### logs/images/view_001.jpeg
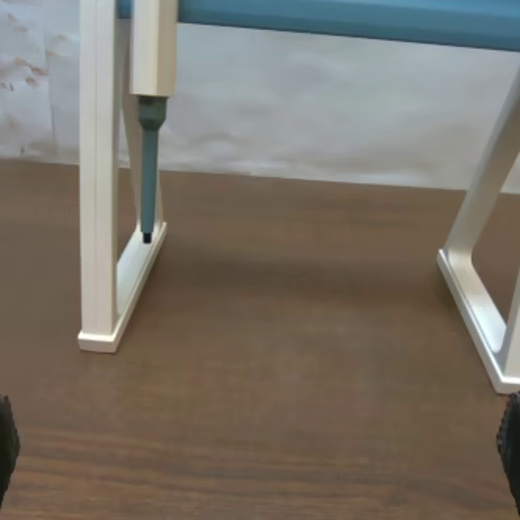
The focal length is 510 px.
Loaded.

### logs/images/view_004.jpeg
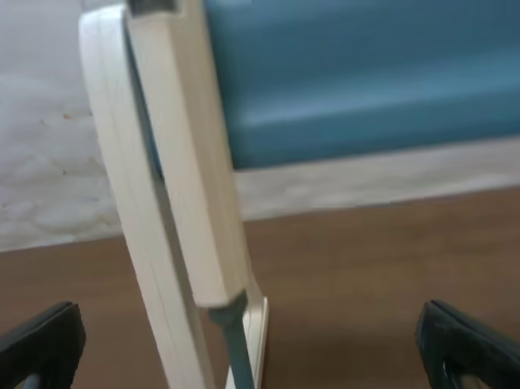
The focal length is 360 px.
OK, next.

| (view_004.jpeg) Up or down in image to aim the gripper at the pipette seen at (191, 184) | Up |
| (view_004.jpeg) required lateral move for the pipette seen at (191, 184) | Left |
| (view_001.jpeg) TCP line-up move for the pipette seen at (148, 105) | 2.6 inches left, then 0.3 inches up |
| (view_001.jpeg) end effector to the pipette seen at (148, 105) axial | 8.6 inches |
